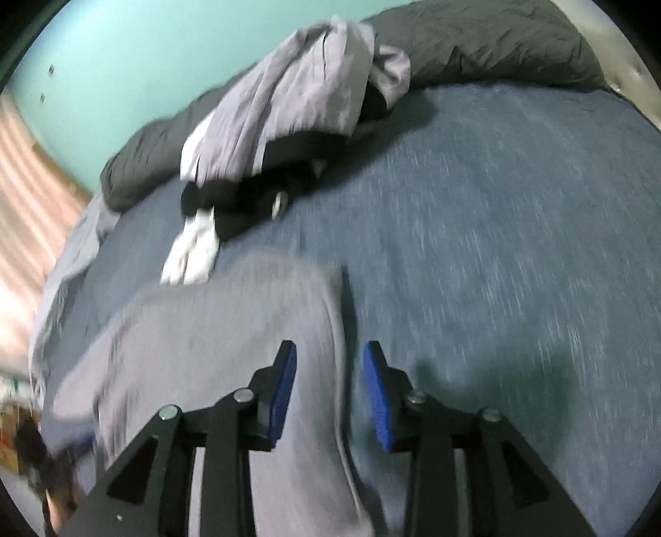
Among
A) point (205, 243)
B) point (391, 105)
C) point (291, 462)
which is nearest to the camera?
point (291, 462)

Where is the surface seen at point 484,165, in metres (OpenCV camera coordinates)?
(0.188, -0.145, 0.242)

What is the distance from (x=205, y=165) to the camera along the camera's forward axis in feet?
1.00

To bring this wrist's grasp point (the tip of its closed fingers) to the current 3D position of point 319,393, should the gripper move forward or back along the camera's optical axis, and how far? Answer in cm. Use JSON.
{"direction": "forward", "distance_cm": 2.7}

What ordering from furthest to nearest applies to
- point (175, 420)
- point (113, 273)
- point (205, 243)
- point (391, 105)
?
point (113, 273) → point (205, 243) → point (391, 105) → point (175, 420)

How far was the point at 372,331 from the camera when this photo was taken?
19.5 cm

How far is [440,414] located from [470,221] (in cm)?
20.1

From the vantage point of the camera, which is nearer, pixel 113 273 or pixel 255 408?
pixel 255 408

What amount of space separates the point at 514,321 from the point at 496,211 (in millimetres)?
117

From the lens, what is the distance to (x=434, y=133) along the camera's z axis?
31.0cm

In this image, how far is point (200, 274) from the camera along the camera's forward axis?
313mm

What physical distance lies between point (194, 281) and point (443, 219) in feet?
1.02

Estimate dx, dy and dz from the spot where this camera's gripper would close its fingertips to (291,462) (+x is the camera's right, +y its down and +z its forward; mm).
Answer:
(-26, 82, 8)

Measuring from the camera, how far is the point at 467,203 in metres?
0.22

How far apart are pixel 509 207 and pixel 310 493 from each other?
29.5 cm

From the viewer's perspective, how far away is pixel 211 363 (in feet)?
0.73

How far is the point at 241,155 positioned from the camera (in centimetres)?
28.1

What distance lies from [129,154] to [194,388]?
1.00 metres

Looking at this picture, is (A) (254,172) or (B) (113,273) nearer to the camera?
(A) (254,172)

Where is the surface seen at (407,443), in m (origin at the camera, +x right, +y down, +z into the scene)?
(0.024, 0.050, 0.066)

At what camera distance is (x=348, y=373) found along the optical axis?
7.17 inches

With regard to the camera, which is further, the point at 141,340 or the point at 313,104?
the point at 141,340

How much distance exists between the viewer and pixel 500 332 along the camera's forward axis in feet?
0.50

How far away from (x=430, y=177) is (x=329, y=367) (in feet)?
0.78

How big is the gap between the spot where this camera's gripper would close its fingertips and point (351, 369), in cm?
6.3

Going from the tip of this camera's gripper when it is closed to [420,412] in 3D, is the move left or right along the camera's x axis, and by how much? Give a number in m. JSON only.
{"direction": "right", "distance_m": 0.028}

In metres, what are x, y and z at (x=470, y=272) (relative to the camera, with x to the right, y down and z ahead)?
(0.116, -0.010, 0.187)
